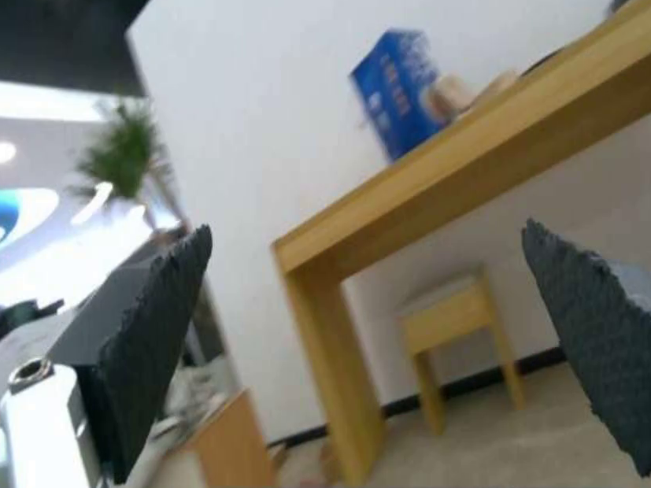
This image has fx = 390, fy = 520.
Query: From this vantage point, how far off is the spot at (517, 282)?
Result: About 149 cm.
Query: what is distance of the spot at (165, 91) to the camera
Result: Around 218 cm.
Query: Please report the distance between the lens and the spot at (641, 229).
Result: Roughly 127 cm from the viewpoint.
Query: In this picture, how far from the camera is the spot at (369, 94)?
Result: Close to 129 cm.
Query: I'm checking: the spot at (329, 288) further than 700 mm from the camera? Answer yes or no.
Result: yes
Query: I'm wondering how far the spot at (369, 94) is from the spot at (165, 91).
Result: Around 140 cm, point to point.
